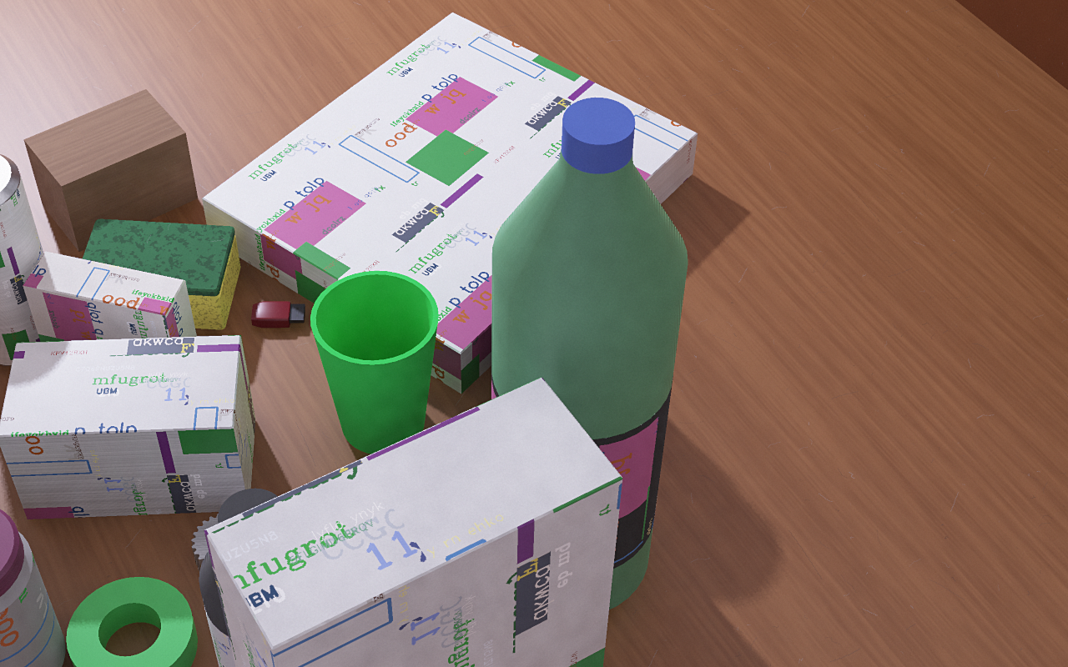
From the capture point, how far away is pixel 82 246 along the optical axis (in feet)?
3.375

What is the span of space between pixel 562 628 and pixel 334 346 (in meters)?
0.260

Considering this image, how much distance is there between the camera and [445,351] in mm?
937

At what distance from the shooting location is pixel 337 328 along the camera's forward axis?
90.3 centimetres

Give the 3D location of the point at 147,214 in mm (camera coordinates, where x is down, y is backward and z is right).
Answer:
(-79, -1047, -255)

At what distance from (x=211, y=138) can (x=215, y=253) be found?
0.515 ft

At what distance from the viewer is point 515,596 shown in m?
0.673

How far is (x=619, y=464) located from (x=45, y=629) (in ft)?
0.981

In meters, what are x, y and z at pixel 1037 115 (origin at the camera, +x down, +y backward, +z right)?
(-0.157, -1.143, 0.363)

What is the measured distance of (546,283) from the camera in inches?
26.73

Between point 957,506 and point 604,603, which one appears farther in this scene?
point 957,506

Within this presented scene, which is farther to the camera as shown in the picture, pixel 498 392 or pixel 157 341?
pixel 157 341

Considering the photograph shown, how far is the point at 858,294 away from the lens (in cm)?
101.9

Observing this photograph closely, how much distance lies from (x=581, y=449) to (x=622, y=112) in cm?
14.2

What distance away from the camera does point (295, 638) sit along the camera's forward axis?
23.66 inches

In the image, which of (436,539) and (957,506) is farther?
(957,506)

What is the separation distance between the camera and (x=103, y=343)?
2.878ft
